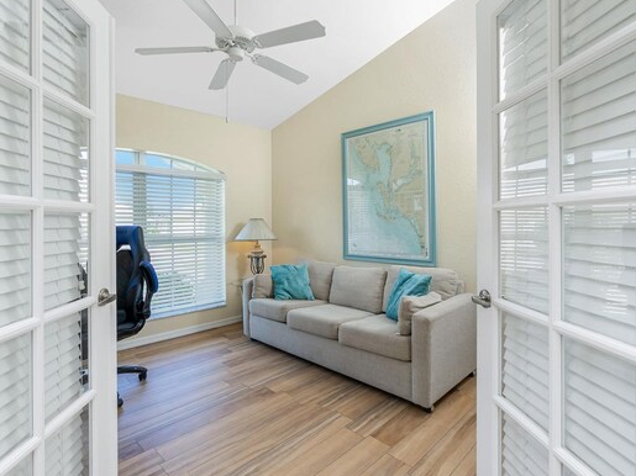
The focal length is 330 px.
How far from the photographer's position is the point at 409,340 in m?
2.33

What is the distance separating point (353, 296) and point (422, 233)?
35.6 inches

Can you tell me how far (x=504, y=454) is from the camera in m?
1.17

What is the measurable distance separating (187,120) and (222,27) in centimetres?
206

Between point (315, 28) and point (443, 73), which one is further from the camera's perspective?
point (443, 73)

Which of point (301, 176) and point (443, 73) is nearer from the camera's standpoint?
point (443, 73)

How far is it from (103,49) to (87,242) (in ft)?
2.35

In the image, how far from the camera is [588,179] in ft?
2.75

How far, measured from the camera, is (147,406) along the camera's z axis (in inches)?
88.4

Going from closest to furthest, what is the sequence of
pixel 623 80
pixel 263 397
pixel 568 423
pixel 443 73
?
pixel 623 80 → pixel 568 423 → pixel 263 397 → pixel 443 73

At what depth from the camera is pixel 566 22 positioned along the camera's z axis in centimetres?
87

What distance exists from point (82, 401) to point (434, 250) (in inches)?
112

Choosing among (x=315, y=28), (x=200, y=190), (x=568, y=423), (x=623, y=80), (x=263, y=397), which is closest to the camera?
(x=623, y=80)

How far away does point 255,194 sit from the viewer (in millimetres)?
4438

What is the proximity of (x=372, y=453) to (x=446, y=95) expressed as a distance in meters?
2.90

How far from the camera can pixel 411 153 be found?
329cm

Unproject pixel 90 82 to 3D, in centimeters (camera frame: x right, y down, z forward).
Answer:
(-81, -55, 111)

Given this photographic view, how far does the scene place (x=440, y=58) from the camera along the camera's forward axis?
10.2 feet

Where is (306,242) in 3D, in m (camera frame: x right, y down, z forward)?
(-0.16, 0.05, 4.23)

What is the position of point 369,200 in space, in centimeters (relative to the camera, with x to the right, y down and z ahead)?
(54, -41, 361)

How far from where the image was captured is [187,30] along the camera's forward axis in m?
2.51

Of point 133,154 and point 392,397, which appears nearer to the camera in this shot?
point 392,397

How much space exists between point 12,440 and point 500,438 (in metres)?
1.46
